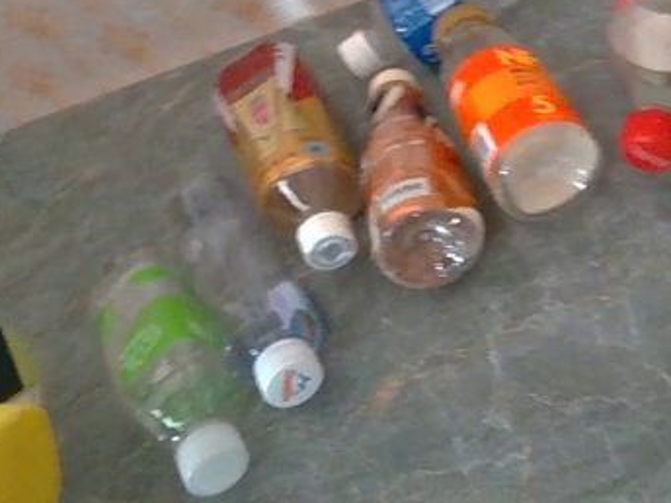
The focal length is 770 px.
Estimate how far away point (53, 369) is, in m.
0.534
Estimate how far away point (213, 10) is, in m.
0.679
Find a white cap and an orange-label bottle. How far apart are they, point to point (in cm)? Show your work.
White cap: at (213, 457), depth ≈ 37.0 cm
Orange-label bottle: at (504, 92), depth ≈ 39.5 cm
Gap in the image plane ≈ 23.0 cm
Depth gap = 39.5 - 37.0 = 2.5 cm
Distance = √(gap in the image plane² + depth gap²) = √(23.0² + 2.5²) = 23.1 cm
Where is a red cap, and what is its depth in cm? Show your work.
Position in the image: (654, 135)
Opposite edges: (653, 108), (653, 170)
Apparent size = 170 - 108 = 62 px
Actual size ≈ 3.0 cm
Depth = focal length · actual size / apparent size = 770 · 3.0 / 62 = 37.3 cm
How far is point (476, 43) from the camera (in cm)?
44.0
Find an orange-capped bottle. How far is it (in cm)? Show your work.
Position in the image: (537, 154)
Opposite edges: (463, 135), (551, 78)
Apparent size = √((551 - 463)² + (135 - 78)²) = 105 px
Actual size ≈ 5.7 cm
Depth = focal length · actual size / apparent size = 770 · 5.7 / 105 = 41.8 cm
